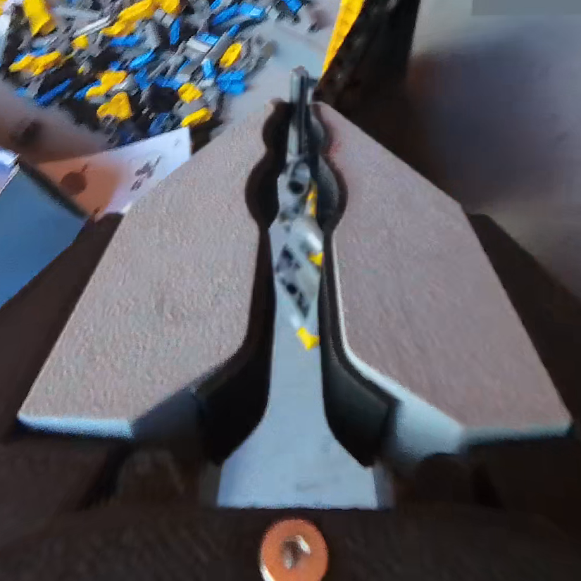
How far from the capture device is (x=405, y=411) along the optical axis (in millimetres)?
71

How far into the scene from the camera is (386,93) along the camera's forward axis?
0.266 meters

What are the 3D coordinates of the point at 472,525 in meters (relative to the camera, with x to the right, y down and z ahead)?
(0.017, 0.020, 0.058)

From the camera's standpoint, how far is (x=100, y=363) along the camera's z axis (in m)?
0.075

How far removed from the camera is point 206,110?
0.291 m

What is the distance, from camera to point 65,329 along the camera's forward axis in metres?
0.079

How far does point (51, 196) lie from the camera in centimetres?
25.0

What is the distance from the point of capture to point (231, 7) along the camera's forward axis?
0.311 m

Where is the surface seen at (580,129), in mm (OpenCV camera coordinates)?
(137, -77, 254)

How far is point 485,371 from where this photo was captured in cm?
7.4

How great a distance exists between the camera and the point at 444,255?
8.8 centimetres
